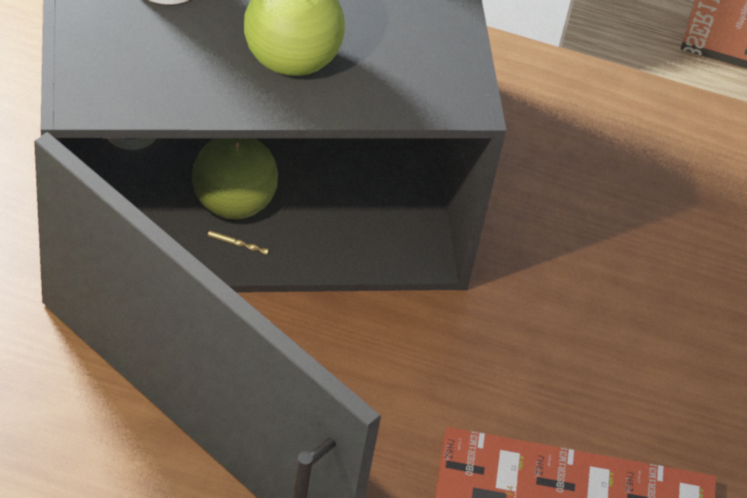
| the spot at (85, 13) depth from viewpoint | 5.2 ft |
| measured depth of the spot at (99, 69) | 5.0 ft |
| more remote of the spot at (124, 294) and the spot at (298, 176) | the spot at (298, 176) |
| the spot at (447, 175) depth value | 5.7 ft |
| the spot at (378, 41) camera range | 5.2 ft |
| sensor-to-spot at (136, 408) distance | 5.2 ft |
